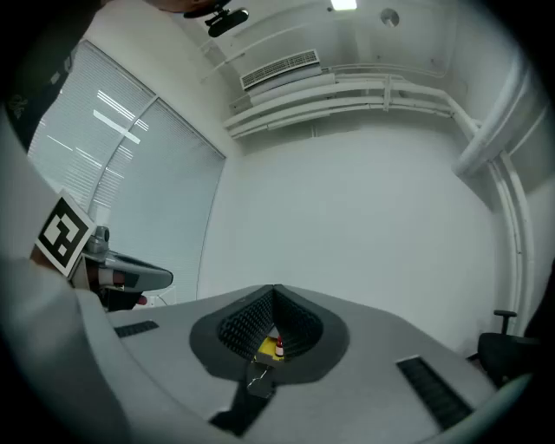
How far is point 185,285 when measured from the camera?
3.398ft

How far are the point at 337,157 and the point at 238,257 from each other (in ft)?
5.014

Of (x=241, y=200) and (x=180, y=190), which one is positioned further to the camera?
(x=241, y=200)

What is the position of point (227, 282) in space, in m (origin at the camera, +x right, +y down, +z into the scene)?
(-0.516, 0.635, 1.218)

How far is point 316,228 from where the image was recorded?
1.160 m

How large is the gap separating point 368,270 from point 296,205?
34.67 inches

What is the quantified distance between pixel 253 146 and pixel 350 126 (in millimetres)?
1425

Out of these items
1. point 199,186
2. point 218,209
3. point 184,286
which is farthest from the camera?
point 218,209

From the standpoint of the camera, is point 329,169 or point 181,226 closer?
point 181,226

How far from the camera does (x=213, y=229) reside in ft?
4.486

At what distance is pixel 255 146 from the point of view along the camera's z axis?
1871 millimetres

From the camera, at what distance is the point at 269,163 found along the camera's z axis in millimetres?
1633

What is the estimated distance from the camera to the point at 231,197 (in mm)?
1649

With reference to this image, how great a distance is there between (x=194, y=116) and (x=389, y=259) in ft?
8.024

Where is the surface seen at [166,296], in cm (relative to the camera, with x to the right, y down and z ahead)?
(-73.0, 49.9, 63.3)

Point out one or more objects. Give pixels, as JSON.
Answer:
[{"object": "yellow box", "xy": [265, 349]}]

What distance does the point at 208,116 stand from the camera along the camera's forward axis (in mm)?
1315

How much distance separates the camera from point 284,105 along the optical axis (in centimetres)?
129.3
